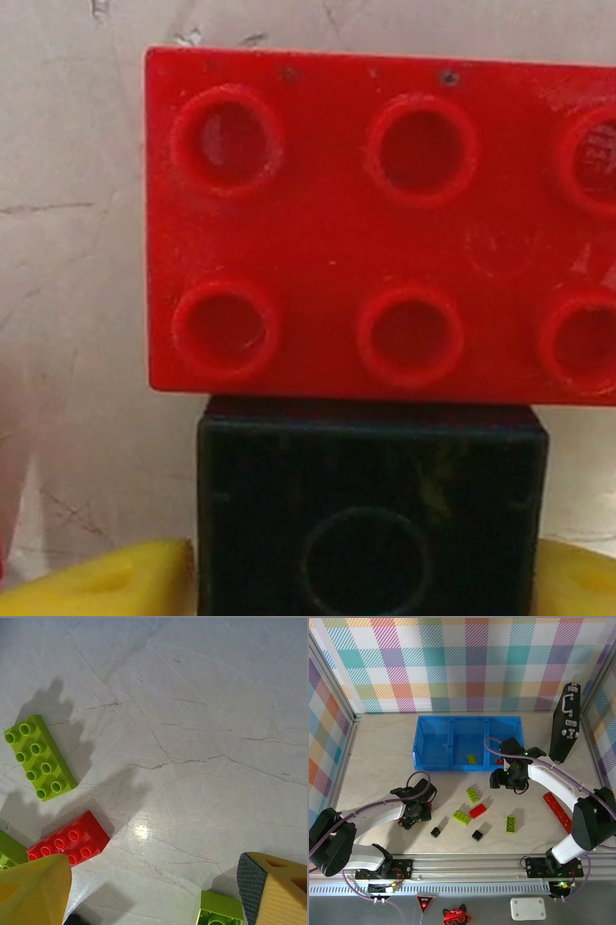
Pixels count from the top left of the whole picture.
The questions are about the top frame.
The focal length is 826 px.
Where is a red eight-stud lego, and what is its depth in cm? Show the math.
Pixel: (502, 254)
Endpoints: (490, 401), (507, 61)
Size in the image = √((507 − 490)² + (401 − 61)²) = 340 px
True size ≈ 3.1 cm
Depth = focal length × true size ÷ size in the image = 826 × 3.1 ÷ 340 = 7.5 cm
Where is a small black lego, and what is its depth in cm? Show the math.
Pixel: (367, 559)
Endpoints: (199, 555), (532, 567)
Size in the image = √((532 − 199)² + (567 − 555)²) = 333 px
True size ≈ 3.1 cm
Depth = focal length × true size ÷ size in the image = 826 × 3.1 ÷ 333 = 7.7 cm
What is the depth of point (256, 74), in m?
0.070
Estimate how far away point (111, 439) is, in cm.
9.8
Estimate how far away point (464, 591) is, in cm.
7.8
